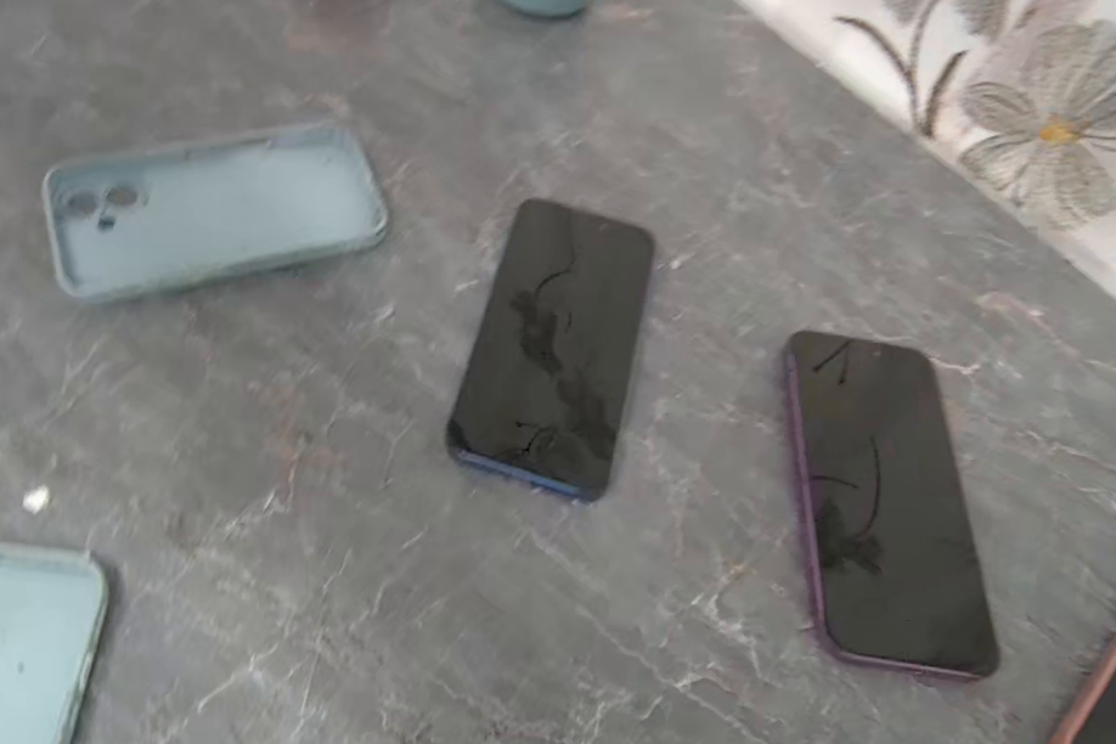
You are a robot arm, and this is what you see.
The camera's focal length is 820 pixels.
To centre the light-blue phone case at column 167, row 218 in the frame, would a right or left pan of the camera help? left
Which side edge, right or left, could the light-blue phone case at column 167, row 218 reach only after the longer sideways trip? right
